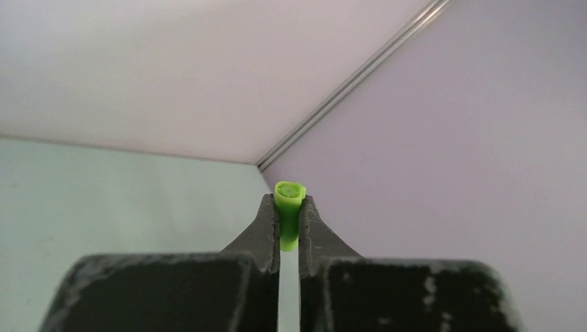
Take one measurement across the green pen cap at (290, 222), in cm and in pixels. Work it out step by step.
Actual span ≈ 3.0 cm
Opposite edges: (290, 182), (290, 250)
Apparent span = 250 − 182 = 68 px
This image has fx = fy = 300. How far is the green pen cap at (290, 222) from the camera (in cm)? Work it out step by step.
Distance = focal length × actual span ÷ apparent span = 300 × 3.0 ÷ 68 = 13.2 cm
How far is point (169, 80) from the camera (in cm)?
52.0
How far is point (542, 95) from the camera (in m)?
0.63
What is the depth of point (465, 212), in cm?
69.6
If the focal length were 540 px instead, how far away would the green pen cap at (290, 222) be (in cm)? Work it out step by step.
Distance = focal length × actual span ÷ apparent span = 540 × 3.0 ÷ 68 = 23.8 cm
